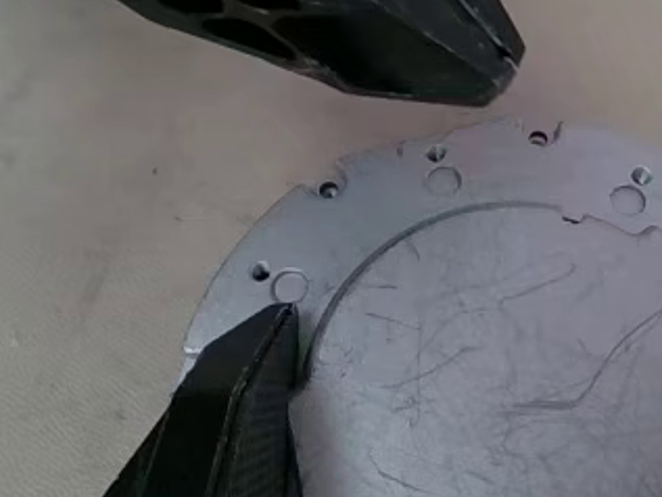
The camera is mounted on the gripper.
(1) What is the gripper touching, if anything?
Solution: Apparently the round metal part.
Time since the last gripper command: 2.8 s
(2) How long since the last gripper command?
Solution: 2.8 s
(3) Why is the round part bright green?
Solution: It isn't green; it is silver-grey.
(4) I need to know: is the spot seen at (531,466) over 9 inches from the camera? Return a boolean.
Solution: false
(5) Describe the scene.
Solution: A round, silver-grey metal part with small holes near its rim and a scratched central face lies on a plain beige surface. Two black gripper fingers reach in, one from the top and one from the lower left.
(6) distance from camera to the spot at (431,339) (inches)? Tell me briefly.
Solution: 3.9 inches.
